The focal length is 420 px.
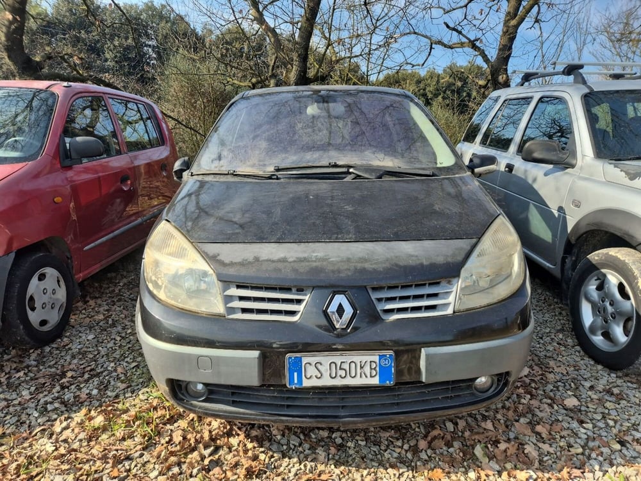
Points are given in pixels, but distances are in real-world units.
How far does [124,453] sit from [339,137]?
221cm

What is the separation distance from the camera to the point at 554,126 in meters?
3.76

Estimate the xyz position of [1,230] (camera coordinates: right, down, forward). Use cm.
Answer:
(-194, -6, 258)

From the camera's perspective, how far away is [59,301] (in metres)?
3.14

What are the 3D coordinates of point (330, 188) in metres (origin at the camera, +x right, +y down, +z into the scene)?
(0.06, -0.29, 2.40)

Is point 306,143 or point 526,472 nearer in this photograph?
point 526,472

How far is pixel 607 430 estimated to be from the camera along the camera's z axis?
2311 millimetres

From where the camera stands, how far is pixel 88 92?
3879mm

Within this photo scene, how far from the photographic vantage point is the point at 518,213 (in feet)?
13.4

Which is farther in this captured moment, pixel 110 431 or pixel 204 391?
pixel 110 431

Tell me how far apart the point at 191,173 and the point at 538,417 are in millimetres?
2538

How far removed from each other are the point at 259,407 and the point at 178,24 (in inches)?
386

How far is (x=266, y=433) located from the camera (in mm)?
2258

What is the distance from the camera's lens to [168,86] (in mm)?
10430

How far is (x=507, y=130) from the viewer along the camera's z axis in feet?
15.0

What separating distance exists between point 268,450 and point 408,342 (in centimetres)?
99

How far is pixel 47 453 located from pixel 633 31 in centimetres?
1601

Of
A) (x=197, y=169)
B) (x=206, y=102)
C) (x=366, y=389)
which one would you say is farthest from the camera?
(x=206, y=102)

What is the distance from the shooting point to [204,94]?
33.8 ft

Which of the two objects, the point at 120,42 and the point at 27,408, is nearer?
the point at 27,408

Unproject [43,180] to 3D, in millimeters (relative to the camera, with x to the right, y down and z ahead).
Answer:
(-1926, -417, 2955)

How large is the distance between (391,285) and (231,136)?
1.74 meters

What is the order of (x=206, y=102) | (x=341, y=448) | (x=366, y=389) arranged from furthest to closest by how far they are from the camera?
(x=206, y=102) → (x=341, y=448) → (x=366, y=389)
